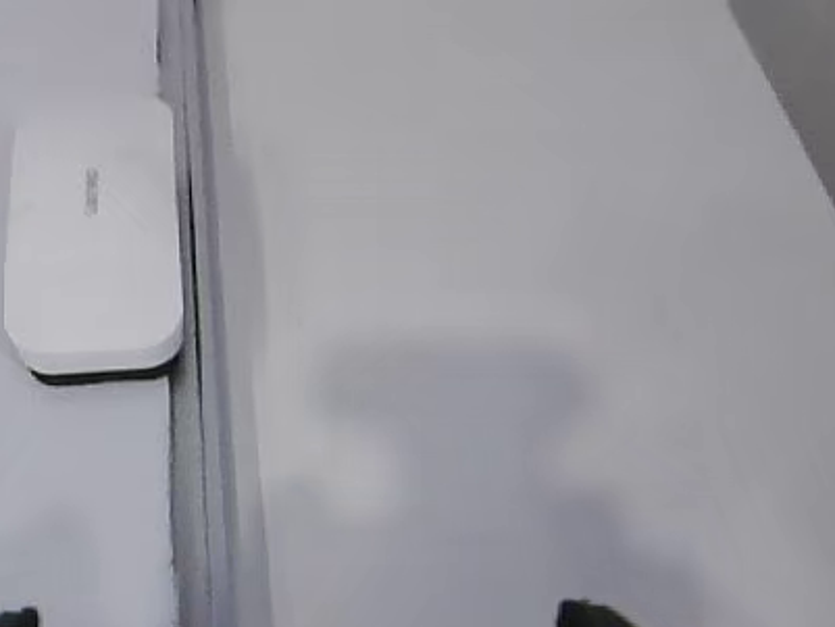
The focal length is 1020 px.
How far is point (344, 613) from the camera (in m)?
0.336
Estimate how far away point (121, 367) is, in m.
0.366
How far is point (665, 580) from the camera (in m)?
0.347
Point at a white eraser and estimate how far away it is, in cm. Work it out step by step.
Position in the image: (92, 282)
Opposite edges: (9, 237), (178, 237)
Size in pixels = 178 − 9 = 169 px
Physical size ≈ 6.2 cm
Distance from the camera = focal length × physical size / size in pixels = 1020 × 6.2 / 169 = 37.4 cm
